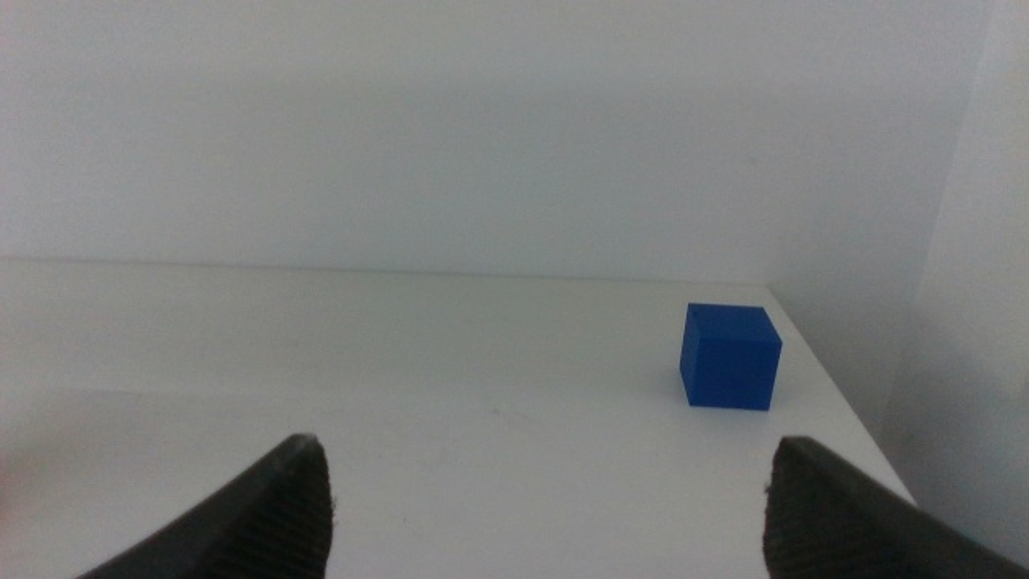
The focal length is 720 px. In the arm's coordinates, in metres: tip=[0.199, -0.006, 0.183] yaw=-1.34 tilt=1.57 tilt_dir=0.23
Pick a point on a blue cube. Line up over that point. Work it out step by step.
Blue cube: at (730, 357)
Going straight down, the gripper lands: below the image
Offset right in the image ≈ 0.132 m
Offset up in the image ≈ 0.326 m
Image right, in the arm's axes = (cos(yaw), sin(yaw)) = (cos(-1.34), sin(-1.34)) = (0.229, -0.973)
Image up, in the arm's axes = (-sin(yaw), cos(yaw)) = (0.973, 0.229)
Move = offset right × image right + offset up × image up = 0.132 × (0.229, -0.973) + 0.326 × (0.973, 0.229) = (0.347, -0.054) m
Goal = tip + move = (0.199, -0.006) + (0.347, -0.054) = (0.546, -0.060) m
Distance to move = √(0.347² + (-0.054)²) = 0.351 m
Lined up before the move (within 0.02 m)? 0.351 ≥ 0.02, so no
